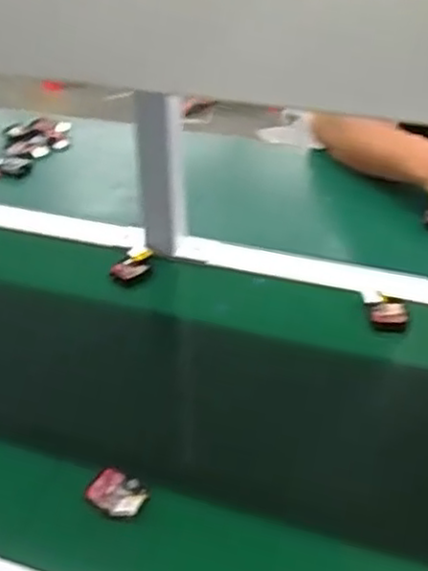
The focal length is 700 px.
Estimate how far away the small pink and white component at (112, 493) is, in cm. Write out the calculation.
Endpoints: (93, 478), (139, 511)
Actual size ≈ 4.4 cm
Size in the image = √((139 − 93)² + (511 − 478)²) = 57 px
Depth = focal length × actual size / size in the image = 700 × 4.4 / 57 = 54.0 cm
